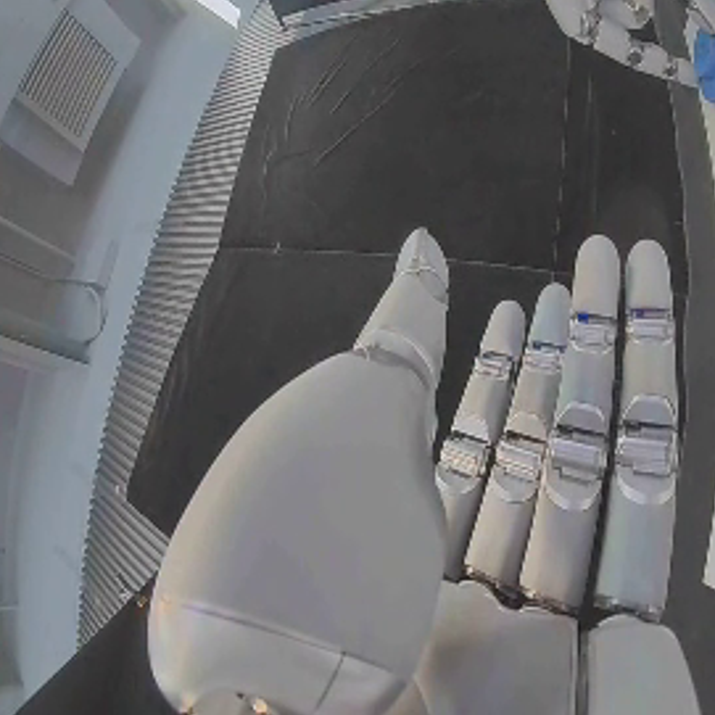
How far does pixel (558, 180) lie from the point of view of this shot (cm)? Round it.
Answer: About 67 centimetres from the camera.
Which is closest to the camera between pixel (478, 317) and pixel (217, 249)?
Answer: Pixel (478, 317).
From this vantage point, how far off is pixel (383, 91) (cm)? Round it.
Answer: Estimated at 93 centimetres.
What's the depth of pixel (180, 402) in this frame (cm)? Round it.
Answer: Roughly 105 centimetres.
What distance is pixel (88, 317) from the camera at (cm)? Round it.
Answer: Around 158 centimetres.
how far between pixel (478, 317) and pixel (383, 91)
[cm] Round it.
Answer: 63 centimetres or so.
distance camera pixel (552, 201)
[cm] Round it.
Answer: Approximately 67 centimetres.
What distance is there between pixel (180, 402) and pixel (558, 180) (cm)? Round it.
Answer: Somewhere around 114 centimetres.
